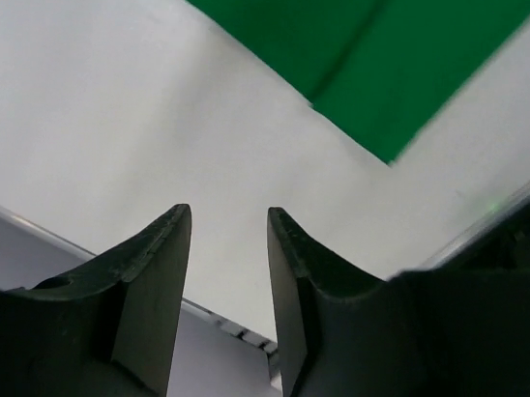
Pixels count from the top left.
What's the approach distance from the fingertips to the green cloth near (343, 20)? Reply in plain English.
The remaining forward travel before the fingers are even with the green cloth near (343, 20) is 13.1cm.
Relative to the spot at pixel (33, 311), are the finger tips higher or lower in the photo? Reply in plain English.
The finger tips are higher in the photo.
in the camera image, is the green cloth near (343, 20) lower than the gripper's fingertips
No.
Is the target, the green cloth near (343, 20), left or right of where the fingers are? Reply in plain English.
With the gripper as reference, the green cloth near (343, 20) sits to the right.
